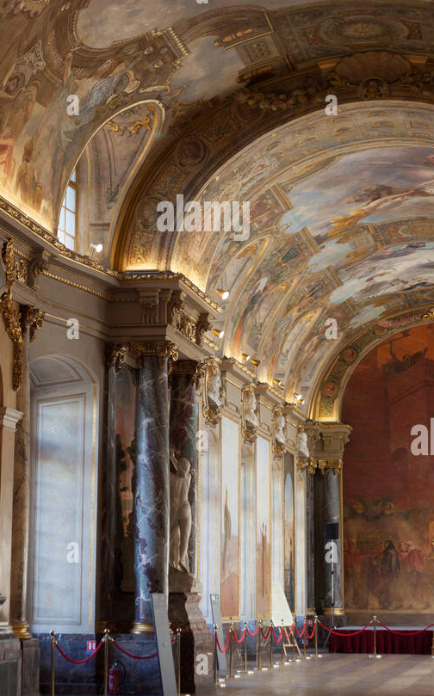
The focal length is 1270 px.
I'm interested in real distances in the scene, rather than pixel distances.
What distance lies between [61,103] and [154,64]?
73.5 inches

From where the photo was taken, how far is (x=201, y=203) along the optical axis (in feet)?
78.6

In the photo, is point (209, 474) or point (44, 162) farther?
point (209, 474)

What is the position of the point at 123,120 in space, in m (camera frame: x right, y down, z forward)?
(-1.66, -4.06, 22.35)

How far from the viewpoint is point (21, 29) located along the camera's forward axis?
58.4 ft

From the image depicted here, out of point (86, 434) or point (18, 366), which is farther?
point (86, 434)

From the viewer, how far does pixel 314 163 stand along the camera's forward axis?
86.8 feet

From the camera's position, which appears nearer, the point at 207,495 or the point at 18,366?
the point at 18,366

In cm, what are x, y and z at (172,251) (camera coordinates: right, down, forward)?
(-83, -180, 2361)

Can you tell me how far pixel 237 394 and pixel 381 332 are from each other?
39.5 ft

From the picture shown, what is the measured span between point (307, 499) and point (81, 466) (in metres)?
20.3

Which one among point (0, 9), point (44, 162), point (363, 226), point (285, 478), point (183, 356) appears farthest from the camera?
point (285, 478)

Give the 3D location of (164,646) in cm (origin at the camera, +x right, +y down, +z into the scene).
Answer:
(-85, 485, 2103)

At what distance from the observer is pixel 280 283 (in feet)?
108

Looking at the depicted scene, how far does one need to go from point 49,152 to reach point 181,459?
6.55m

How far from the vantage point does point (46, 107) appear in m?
19.7

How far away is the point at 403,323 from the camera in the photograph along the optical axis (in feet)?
139

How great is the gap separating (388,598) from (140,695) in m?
21.7

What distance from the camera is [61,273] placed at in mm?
21063

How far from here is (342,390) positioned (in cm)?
4260

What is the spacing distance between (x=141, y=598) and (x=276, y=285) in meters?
13.0

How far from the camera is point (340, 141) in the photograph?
2548 centimetres

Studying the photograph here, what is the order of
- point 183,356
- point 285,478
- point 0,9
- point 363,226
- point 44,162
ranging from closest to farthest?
1. point 0,9
2. point 44,162
3. point 183,356
4. point 363,226
5. point 285,478
